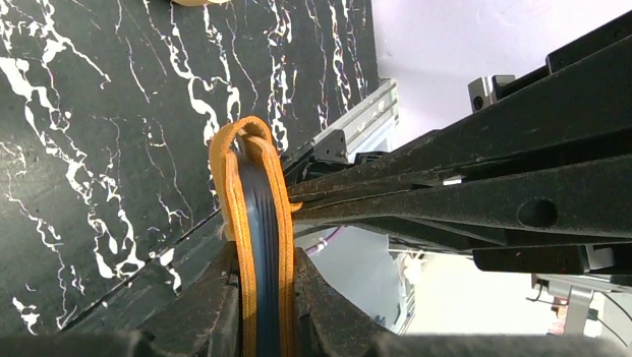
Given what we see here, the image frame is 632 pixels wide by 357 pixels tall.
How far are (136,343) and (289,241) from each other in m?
0.077

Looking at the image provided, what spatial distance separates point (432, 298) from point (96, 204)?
3046 millimetres

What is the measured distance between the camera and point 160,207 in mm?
382

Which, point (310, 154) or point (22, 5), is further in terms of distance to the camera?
point (310, 154)

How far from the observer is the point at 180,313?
78 mm

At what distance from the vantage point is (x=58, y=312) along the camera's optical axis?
310mm

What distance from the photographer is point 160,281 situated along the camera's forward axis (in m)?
0.392

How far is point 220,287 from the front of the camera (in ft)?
0.305

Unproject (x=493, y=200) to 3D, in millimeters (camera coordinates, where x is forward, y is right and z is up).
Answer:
(129, 50, -6)

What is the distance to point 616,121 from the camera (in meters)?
0.113

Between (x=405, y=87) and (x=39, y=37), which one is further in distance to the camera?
(x=405, y=87)

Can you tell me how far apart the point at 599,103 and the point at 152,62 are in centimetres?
32.8

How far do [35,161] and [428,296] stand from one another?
3.106 meters

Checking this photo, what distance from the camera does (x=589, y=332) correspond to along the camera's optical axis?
0.782 m

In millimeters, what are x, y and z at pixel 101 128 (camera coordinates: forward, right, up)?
(325, -165, 38)

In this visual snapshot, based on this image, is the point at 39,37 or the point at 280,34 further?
the point at 280,34

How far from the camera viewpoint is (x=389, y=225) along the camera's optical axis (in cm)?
17.1
